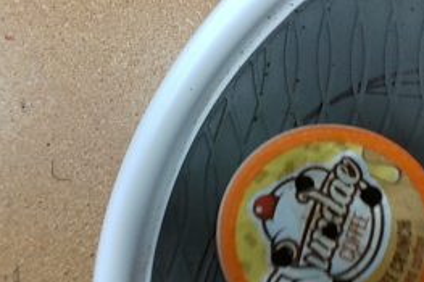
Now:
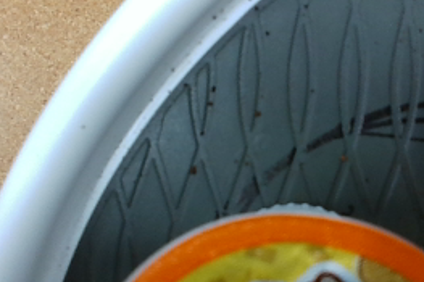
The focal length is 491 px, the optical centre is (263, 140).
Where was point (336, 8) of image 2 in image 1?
[348, 10]
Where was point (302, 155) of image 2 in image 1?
[326, 107]
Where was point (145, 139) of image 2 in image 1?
[224, 98]
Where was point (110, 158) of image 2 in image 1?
[202, 111]
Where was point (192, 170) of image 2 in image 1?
[255, 118]
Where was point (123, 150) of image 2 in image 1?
[210, 105]
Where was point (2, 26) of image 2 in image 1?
[63, 16]
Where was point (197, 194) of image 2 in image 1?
[258, 134]
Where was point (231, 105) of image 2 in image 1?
[279, 75]
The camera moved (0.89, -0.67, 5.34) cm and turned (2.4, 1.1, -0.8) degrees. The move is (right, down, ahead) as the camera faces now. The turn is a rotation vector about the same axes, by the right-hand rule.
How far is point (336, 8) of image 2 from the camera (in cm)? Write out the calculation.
Match in image 1: (348, 10)
Lens distortion: small
Without the rotation = (348, 10) rotated by (-2.4, -1.1, 0.8) degrees = (339, 33)
Disparity in y = 33 - 8 = 25 px
Pixels from centre = 33 - 140 = -107 px
Depth = (focal length * move down - pixels from centre * move ahead) / disparity = (491 * (-0.67) - (-107) * 5.34) / 25 = (-328.97 - (-571.38)) / 25 = 242.41 / 25 = 9.7 cm
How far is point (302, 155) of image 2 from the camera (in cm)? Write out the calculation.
Match in image 1: (326, 107)
Lens distortion: small
Without the rotation = (326, 107) rotated by (-2.4, -1.1, 0.8) degrees = (317, 128)
Disparity in y = 128 - 155 = -27 px
Pixels from centre = 128 - 140 = -12 px
Depth = (focal length * move down - pixels from centre * move ahead) / disparity = (491 * (-0.67) - (-12) * 5.34) / (-27) = (-328.97 - (-64.08)) / (-27) = -264.89 / (-27) = 9.8 cm
